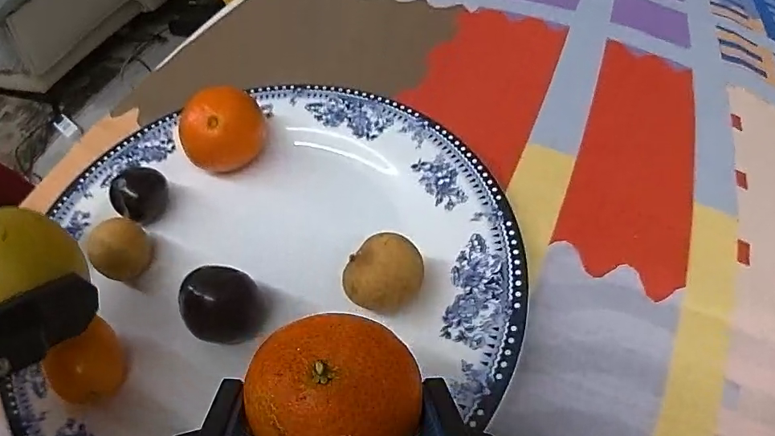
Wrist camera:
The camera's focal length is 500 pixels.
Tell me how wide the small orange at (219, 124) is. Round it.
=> 0.04 metres
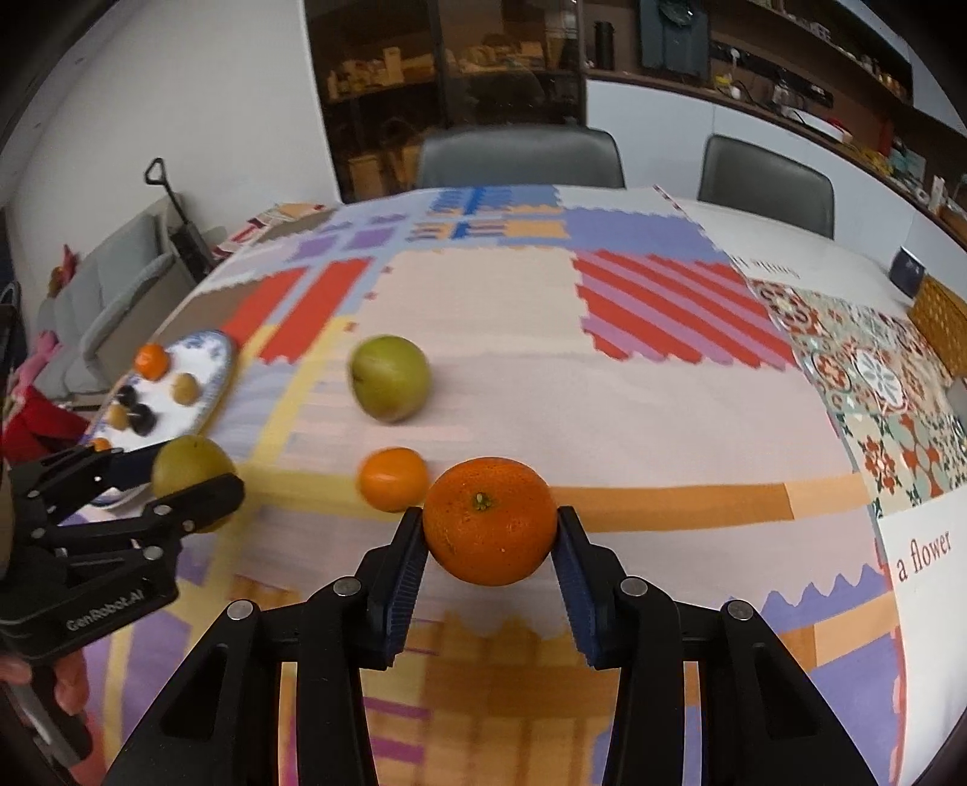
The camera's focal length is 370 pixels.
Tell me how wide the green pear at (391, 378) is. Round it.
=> 0.05 metres
